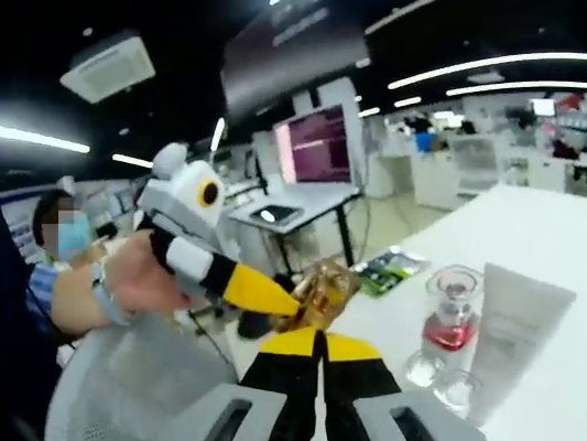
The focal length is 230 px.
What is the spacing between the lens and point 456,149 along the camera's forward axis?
154.8 cm

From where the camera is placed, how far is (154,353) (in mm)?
218

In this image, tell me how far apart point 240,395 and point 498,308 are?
0.134 meters

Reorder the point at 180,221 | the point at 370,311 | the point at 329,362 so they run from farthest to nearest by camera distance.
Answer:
the point at 370,311, the point at 180,221, the point at 329,362

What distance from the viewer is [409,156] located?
2863 millimetres

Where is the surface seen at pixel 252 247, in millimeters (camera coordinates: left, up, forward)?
(292, -191, 1646)

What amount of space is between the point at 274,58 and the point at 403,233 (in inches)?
86.42

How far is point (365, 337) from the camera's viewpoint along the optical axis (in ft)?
0.972

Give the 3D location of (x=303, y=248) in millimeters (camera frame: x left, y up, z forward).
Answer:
(-95, -273, 2262)

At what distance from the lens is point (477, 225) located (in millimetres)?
495

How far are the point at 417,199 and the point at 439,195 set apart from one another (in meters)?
0.368

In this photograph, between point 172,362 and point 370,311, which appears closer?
point 172,362

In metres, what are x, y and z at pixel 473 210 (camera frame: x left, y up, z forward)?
(-0.578, 0.037, 0.596)

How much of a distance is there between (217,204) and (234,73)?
0.769m

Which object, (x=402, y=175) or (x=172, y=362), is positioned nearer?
(x=172, y=362)

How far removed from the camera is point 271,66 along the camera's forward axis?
0.599 meters

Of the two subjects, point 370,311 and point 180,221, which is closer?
point 180,221

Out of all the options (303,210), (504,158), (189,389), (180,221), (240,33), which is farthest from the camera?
(504,158)

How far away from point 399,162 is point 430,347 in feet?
11.745

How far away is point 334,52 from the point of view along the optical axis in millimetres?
437

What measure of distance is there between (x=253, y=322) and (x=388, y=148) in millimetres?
3379

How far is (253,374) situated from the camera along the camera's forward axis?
0.065m

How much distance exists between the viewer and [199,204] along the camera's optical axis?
0.206m
